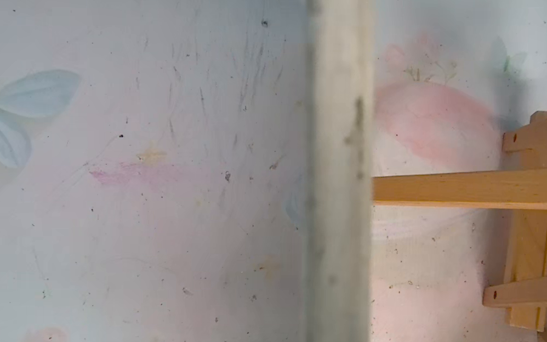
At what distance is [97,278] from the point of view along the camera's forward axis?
0.319 metres

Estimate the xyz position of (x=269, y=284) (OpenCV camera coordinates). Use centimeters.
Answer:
(-0.3, 9.8, 32.8)

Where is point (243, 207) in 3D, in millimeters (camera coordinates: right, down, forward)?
(-25, 33, 332)

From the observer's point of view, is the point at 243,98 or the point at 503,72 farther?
the point at 503,72

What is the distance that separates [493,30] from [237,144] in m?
0.294

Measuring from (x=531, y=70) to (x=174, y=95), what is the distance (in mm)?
372

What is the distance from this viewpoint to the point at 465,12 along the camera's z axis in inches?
15.02

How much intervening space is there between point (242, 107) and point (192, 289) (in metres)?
0.155

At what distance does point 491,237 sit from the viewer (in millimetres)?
361

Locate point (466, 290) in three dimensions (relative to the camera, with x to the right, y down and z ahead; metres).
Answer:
(0.203, 0.118, 0.353)

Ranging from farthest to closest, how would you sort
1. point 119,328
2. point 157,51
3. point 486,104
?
point 486,104
point 157,51
point 119,328

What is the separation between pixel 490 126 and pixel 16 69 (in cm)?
43.5

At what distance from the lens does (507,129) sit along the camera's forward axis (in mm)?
376

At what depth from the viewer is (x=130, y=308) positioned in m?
0.318

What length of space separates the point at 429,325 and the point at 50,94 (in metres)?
0.393

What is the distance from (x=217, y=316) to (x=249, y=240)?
0.068 m

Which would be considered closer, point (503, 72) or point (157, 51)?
point (157, 51)

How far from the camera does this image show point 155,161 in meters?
0.332

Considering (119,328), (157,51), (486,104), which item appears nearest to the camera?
(119,328)

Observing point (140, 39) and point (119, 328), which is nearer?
point (119, 328)

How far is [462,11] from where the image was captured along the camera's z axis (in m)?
0.381

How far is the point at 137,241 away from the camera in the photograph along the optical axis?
0.324 meters

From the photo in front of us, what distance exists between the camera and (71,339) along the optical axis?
313 millimetres
